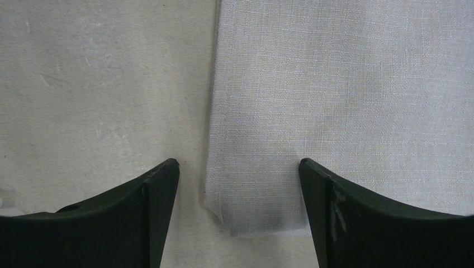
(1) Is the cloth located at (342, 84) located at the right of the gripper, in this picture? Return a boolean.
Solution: true
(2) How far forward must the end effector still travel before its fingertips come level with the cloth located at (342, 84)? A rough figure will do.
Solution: 5 centimeters more.
